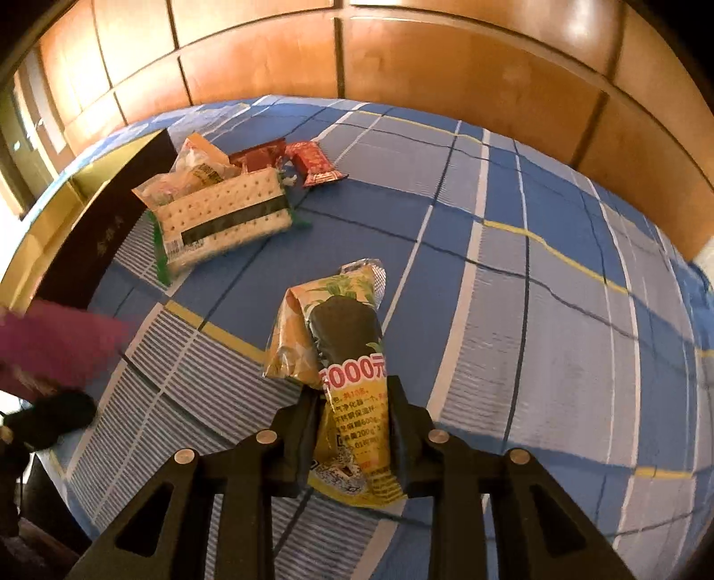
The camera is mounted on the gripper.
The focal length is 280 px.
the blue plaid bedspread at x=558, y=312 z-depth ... 0.147 metres
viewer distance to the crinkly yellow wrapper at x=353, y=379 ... 0.094 metres
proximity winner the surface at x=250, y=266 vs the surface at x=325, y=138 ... The surface at x=250, y=266
